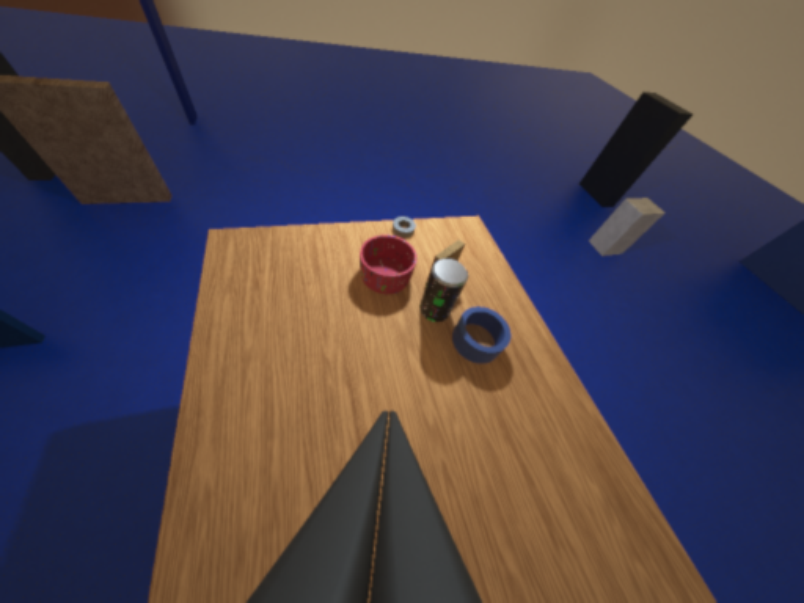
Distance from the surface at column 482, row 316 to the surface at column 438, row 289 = 12.6 cm
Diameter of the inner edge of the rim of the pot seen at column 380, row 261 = 10.8 cm
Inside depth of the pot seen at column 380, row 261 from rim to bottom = 6.1 cm
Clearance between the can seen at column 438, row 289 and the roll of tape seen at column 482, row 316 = 2.2 cm
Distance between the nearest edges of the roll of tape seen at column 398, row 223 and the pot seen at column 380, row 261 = 7.6 cm
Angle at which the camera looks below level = 53°
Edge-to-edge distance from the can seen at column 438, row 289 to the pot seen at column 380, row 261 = 4.3 cm
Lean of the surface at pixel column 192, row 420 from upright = 90°
